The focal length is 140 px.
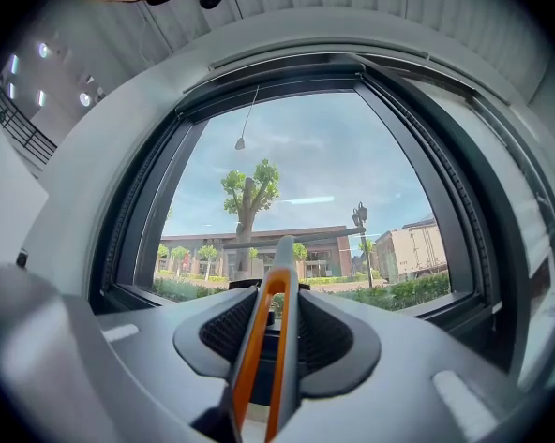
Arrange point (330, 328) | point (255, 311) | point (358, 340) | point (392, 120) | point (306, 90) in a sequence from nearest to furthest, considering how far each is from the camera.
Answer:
point (358, 340) < point (330, 328) < point (255, 311) < point (392, 120) < point (306, 90)

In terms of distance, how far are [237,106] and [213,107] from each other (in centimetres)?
10.9

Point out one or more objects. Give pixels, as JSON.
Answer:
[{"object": "handle", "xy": [282, 264]}]

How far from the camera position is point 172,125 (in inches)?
18.35

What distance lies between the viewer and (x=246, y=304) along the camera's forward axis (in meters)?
0.086

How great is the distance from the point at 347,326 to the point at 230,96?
719mm

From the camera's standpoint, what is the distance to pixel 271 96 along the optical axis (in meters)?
0.460

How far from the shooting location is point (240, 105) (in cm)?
49.5

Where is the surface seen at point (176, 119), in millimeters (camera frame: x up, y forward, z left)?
(467, 484, 465)

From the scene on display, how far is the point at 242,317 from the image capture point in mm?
80

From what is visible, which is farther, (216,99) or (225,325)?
(216,99)

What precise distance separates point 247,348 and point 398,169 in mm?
403

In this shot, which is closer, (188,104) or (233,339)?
(233,339)

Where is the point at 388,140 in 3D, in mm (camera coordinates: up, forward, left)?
(218, 291, -299)

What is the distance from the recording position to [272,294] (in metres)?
0.101

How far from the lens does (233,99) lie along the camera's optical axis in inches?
18.17

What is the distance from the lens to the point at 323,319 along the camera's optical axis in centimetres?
6.5

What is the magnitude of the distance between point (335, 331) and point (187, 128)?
83.9 centimetres
